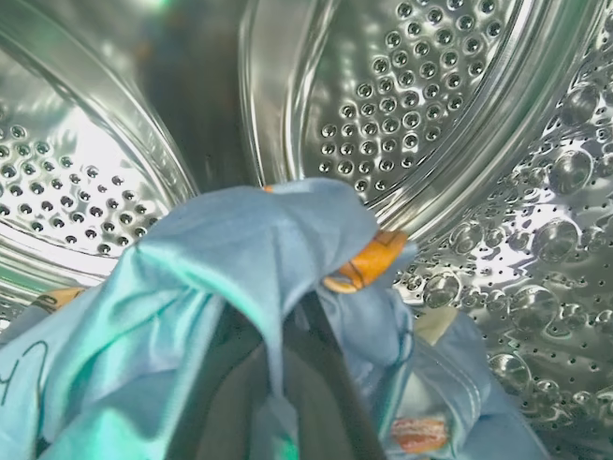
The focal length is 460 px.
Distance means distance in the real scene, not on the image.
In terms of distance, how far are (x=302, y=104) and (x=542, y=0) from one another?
0.470ft

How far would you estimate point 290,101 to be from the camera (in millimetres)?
266

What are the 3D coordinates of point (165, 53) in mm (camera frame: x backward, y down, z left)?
(-243, -97, 78)

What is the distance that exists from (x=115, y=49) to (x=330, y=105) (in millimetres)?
126

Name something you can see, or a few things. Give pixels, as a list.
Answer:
- light blue clothes (189,300)

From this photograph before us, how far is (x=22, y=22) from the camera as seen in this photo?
22.7 centimetres

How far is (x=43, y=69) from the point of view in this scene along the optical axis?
0.243 meters

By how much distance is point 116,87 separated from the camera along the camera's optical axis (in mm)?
254

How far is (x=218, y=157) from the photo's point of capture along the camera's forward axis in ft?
0.905

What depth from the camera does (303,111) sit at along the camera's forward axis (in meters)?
0.270

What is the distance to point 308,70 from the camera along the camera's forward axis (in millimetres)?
259

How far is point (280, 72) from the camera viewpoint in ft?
0.841

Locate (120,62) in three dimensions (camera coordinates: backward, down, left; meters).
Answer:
(-0.245, -0.094, 0.105)
